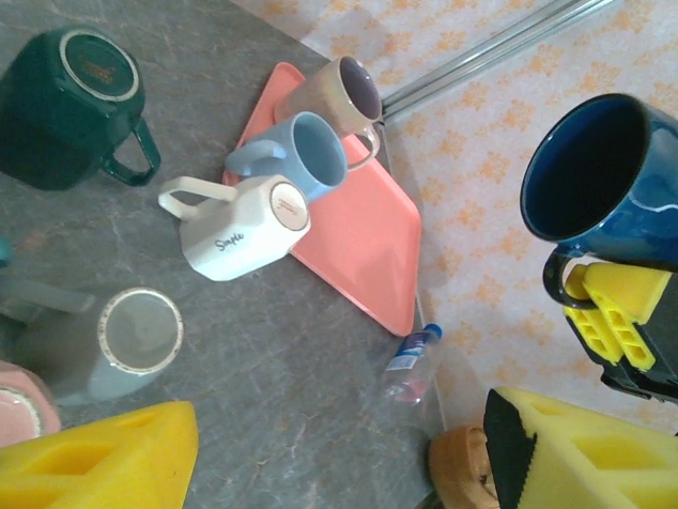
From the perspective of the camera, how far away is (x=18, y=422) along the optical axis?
187mm

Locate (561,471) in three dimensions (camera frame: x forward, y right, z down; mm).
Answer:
(63, 33, 32)

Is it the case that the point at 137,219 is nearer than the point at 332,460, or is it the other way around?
the point at 137,219

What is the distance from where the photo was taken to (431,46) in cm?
73.1

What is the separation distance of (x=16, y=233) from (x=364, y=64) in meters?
0.618

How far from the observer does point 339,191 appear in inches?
24.61

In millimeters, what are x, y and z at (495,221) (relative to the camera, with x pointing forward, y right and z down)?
(743, 276, -57)

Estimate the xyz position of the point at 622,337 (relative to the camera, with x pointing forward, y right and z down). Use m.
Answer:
(0.247, 0.167, 0.049)

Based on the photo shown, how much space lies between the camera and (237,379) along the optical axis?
1.351ft

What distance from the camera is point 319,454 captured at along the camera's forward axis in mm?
467

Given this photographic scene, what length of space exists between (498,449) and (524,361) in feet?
2.251

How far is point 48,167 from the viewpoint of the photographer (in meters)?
0.294

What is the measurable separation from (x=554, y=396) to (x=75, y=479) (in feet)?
2.442

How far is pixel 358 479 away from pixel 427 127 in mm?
638

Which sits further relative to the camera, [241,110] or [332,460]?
[241,110]

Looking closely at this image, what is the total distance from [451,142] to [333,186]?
425mm

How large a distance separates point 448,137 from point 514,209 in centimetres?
19.2

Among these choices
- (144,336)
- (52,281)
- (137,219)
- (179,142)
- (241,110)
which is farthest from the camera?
(241,110)

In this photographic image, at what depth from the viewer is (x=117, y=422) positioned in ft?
0.257

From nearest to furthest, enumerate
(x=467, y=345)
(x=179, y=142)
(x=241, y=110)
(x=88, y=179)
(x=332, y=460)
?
(x=88, y=179) < (x=179, y=142) < (x=332, y=460) < (x=241, y=110) < (x=467, y=345)

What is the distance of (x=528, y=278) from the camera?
27.66 inches

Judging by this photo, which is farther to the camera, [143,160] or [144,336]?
[143,160]

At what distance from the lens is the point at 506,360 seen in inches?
28.28
